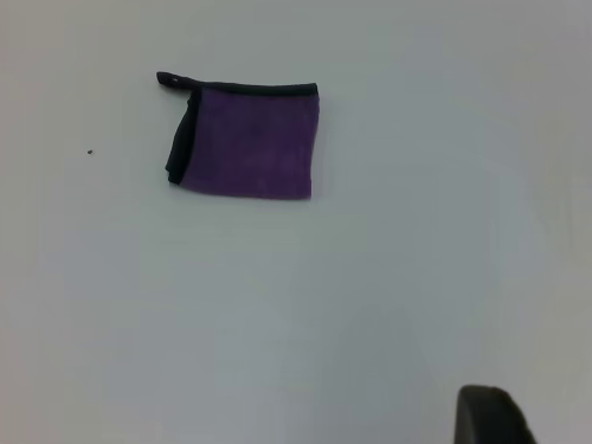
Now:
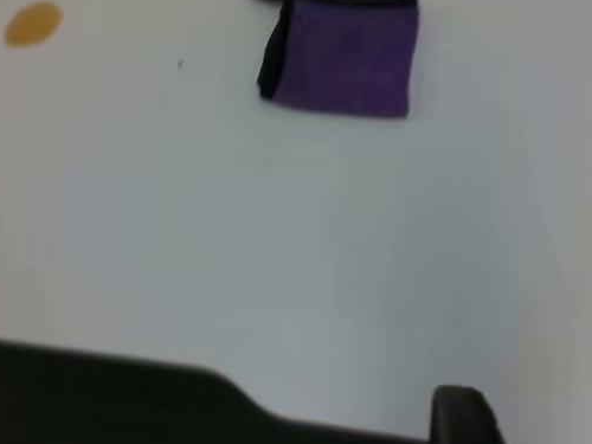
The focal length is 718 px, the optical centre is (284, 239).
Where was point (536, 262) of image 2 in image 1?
[438, 333]
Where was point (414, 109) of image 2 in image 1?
[316, 191]
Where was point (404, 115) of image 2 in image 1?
[306, 197]
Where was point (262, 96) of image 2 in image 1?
[170, 182]
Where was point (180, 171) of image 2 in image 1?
[88, 256]
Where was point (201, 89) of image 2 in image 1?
[111, 176]
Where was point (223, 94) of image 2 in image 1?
[132, 180]
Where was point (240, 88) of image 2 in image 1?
[149, 175]
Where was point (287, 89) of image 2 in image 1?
[194, 175]
